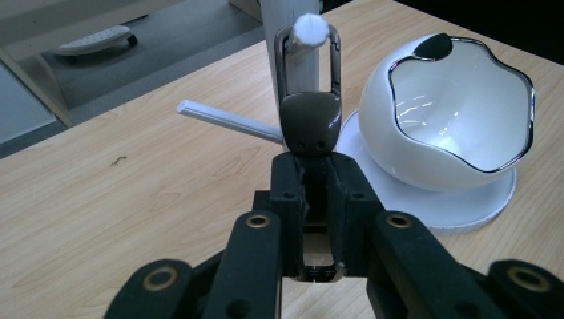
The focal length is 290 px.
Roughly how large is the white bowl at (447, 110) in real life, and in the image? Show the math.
Physical size ≈ 12.1 cm
Opposite edges: (379, 66), (513, 165)
Size in the image = √((513 - 379)² + (165 - 66)²) = 167 px
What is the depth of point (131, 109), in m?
0.39
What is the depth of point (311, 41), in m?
0.08
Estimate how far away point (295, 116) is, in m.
0.11
